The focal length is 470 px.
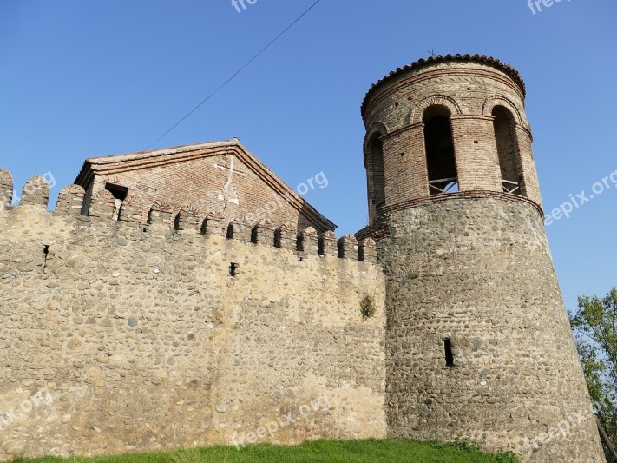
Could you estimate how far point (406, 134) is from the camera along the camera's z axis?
11.9m

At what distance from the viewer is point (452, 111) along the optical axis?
462 inches

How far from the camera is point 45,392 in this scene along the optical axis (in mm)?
7337

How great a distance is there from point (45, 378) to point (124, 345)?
1.27 metres

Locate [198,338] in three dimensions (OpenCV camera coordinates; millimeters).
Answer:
(-2076, 2009, 8753)

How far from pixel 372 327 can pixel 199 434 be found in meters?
4.36

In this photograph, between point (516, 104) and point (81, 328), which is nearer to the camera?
point (81, 328)

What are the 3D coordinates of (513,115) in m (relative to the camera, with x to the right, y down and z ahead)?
(5.32, -3.00, 12.20)

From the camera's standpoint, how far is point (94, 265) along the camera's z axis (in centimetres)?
834

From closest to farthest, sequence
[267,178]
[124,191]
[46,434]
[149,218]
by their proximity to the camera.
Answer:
[46,434] < [149,218] < [124,191] < [267,178]

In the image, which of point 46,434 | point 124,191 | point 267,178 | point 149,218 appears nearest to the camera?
point 46,434

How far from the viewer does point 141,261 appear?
878 cm

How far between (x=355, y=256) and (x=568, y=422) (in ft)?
17.7

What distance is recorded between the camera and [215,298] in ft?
30.2

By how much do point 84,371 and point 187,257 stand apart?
8.90 feet

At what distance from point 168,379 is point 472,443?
5.72m

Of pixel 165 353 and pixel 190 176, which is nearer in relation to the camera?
pixel 165 353

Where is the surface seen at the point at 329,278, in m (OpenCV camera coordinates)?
(0.47, 1.07, 10.62)

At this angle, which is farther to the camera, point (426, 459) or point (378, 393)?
point (378, 393)

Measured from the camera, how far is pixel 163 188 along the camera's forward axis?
12.1 meters

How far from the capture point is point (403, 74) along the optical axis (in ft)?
41.1

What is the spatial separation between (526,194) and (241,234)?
6851 mm

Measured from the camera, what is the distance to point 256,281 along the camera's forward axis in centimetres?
973
